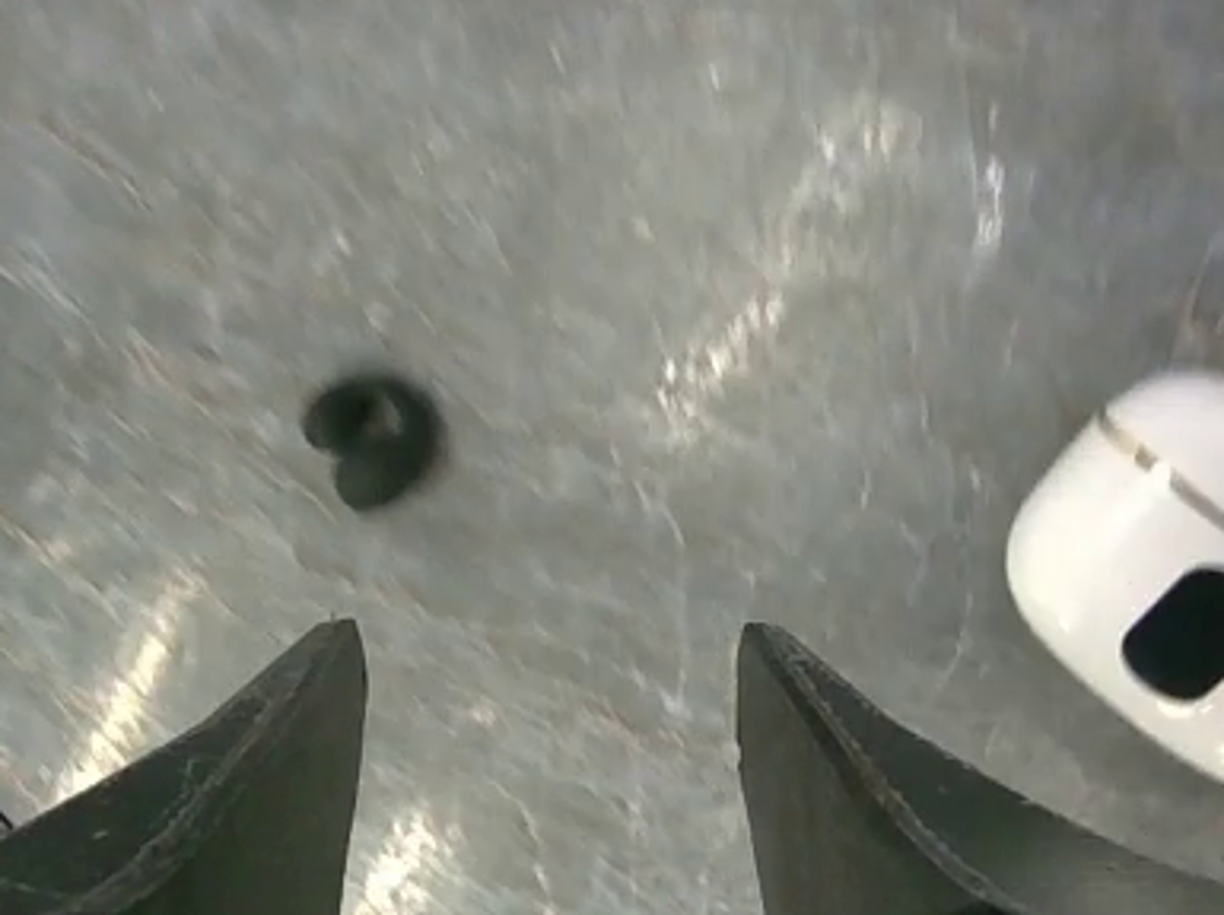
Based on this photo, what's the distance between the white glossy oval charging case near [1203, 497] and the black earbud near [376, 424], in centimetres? 14.6 centimetres
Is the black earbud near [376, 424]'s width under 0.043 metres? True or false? true
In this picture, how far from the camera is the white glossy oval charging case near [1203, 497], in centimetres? 15.4 centimetres
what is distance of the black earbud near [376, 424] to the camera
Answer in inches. 9.5 inches
